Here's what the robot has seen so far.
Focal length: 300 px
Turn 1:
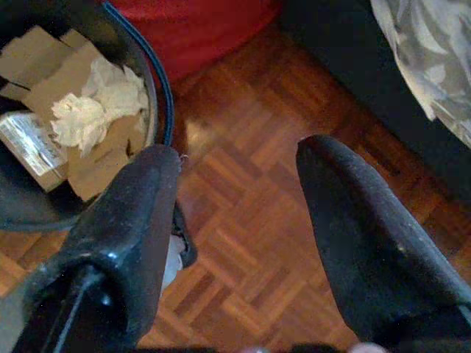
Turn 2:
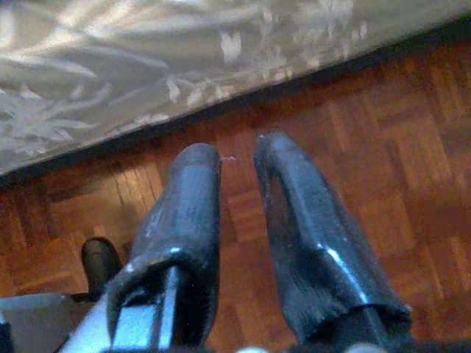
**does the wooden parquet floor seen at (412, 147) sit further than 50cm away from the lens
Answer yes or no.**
Yes

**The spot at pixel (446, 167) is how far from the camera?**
About 72.1cm

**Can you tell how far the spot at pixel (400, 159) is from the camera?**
About 71.4cm

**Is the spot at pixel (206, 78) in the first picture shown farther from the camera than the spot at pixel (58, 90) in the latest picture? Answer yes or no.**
Yes

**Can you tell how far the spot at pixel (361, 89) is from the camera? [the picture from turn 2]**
About 69.8cm

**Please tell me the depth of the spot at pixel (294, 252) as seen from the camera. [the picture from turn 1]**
About 67.2cm

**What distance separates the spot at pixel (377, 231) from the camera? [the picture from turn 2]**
About 71.9cm

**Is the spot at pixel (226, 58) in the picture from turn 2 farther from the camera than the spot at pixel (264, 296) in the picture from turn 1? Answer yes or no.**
No

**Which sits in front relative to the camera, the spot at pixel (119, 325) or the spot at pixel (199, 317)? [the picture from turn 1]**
The spot at pixel (119, 325)

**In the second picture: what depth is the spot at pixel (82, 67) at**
About 32.9cm

